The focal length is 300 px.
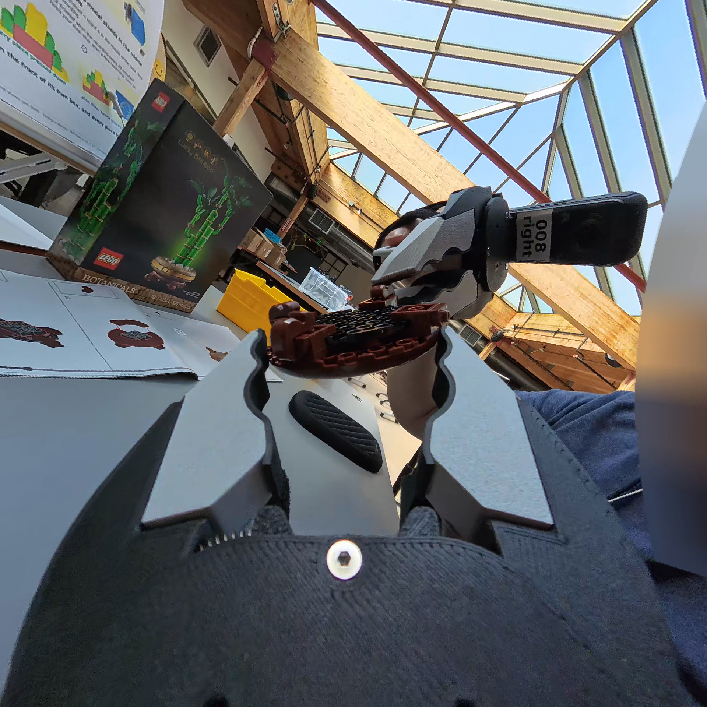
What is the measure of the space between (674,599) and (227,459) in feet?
1.131

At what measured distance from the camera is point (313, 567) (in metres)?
0.049

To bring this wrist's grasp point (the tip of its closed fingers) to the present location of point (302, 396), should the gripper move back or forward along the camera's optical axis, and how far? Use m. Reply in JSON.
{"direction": "forward", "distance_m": 0.354}

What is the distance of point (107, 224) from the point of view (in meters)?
0.359

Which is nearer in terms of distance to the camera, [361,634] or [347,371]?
[361,634]

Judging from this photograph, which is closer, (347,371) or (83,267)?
(347,371)

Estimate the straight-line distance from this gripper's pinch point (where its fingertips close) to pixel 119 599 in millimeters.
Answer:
123

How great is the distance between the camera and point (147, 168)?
0.352 metres

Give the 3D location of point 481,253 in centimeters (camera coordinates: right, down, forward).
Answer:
(9.9, -7.7, 22.8)

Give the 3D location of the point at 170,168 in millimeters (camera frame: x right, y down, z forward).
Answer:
(-228, -231, 371)

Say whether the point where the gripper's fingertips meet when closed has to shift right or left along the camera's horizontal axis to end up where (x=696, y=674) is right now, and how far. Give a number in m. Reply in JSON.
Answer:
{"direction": "right", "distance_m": 0.217}

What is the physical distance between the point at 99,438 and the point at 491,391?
26.3 cm

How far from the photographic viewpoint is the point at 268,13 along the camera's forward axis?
3.515 metres

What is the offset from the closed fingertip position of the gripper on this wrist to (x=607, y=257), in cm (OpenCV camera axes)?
(17.3, -5.0, 4.8)

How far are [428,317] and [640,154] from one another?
686.3 centimetres

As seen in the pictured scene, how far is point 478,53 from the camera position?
4.717 metres

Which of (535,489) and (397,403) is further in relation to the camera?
(397,403)

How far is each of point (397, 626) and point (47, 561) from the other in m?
0.193

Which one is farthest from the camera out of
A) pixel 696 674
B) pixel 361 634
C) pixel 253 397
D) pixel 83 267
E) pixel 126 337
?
pixel 83 267

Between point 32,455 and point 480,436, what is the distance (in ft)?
0.821

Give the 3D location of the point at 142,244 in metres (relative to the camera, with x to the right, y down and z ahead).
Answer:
(-0.287, -0.148, 0.404)

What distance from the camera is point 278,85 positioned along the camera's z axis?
415.2 cm

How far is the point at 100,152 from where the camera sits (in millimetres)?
377

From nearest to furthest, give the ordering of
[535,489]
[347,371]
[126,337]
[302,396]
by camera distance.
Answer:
[535,489] < [347,371] < [126,337] < [302,396]

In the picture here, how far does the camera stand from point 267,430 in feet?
0.260

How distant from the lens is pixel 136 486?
66 millimetres

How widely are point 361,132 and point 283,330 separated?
16.701 feet
